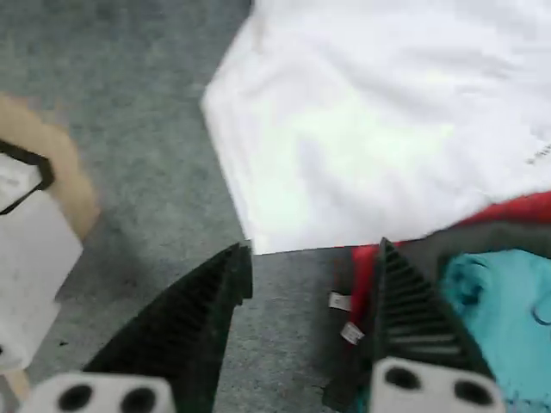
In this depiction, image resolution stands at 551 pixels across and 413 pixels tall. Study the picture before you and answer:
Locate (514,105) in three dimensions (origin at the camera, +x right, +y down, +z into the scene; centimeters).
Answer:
(14.7, -5.8, 23.8)

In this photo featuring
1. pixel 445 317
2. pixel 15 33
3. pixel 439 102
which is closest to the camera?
pixel 445 317

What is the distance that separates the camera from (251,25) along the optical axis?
7.87 inches

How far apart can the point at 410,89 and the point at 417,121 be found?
0.066ft

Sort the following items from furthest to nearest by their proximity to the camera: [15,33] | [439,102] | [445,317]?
[439,102], [15,33], [445,317]

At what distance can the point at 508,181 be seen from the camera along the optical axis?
25.1 cm

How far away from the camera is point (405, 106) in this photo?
0.228 m

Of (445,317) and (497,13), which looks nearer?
(445,317)

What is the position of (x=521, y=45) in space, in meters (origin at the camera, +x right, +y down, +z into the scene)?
(0.143, -0.090, 0.223)

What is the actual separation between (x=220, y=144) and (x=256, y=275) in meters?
0.094

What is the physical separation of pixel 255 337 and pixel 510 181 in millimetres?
202

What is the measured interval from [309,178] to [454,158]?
0.301ft

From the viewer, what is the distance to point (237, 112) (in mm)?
217

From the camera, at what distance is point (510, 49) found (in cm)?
22.3

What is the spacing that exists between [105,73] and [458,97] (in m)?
0.197

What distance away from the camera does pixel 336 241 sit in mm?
258

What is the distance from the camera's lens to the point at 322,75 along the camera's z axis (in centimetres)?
21.5

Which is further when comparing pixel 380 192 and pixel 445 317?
pixel 380 192

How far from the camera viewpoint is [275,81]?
213mm

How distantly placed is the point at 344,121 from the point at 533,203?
0.137 m

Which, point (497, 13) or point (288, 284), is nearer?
point (497, 13)

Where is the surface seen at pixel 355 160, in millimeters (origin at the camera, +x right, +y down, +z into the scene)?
(52, -25, 238)

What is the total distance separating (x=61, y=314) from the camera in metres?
0.256
